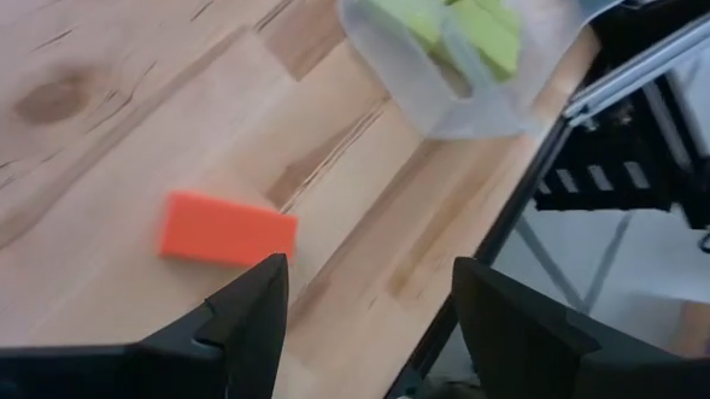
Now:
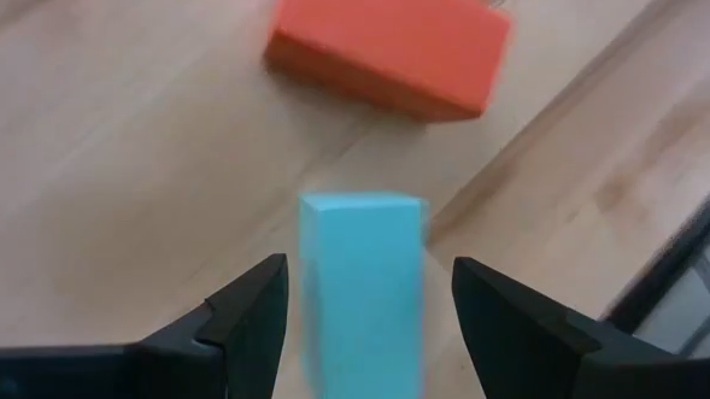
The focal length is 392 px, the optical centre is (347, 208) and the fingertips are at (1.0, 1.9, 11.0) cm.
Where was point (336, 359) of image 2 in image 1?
out of view
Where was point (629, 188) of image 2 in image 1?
[408, 278]
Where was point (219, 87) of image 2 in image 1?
[129, 273]
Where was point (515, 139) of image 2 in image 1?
[325, 265]
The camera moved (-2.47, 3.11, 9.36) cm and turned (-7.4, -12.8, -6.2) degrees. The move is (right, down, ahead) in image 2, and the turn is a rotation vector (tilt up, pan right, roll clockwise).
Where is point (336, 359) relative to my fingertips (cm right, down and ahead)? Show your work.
Match in image 1: out of view, so can't triangulate
Estimated depth ≈ 10.5 cm
Right of the camera = (x - centre x) * depth / focal length = (336 - 347) * 10.5 / 392 = -0.3 cm
Down from the camera = (y - centre y) * depth / focal length = (359 - 208) * 10.5 / 392 = 4.0 cm
From the fingertips = (right, down, depth) - fingertips = (-0.3, 4.0, 10.5) - (1.0, 1.9, 11.0) = (-1.3, 2.1, -0.5) cm
Between the fingers? no
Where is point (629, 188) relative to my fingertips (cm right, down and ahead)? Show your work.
Match in image 1: (408, 278)
Lens distortion: small
Without the rotation = (408, 278) rotated by (7.4, 12.8, 6.2) degrees = (495, 240)
Parallax in x = 495 - 629 = -134 px
Pixels from centre = 495 - 347 = 148 px
Depth = (focal length * move right - pixels from centre * move ahead) / parallax = (392 * (-2.47) - 148 * 9.36) / (-134) = (-968.24 - 1385.28) / (-134) = -2353.52 / (-134) = 17.6 cm
Right of the camera ≈ 12.9 cm
Down from the camera ≈ -0.9 cm
From the fingertips = (right, down, depth) - fingertips = (12.9, -0.9, 17.6) - (1.0, 1.9, 11.0) = (11.9, -2.8, 6.6) cm
Between the fingers? no
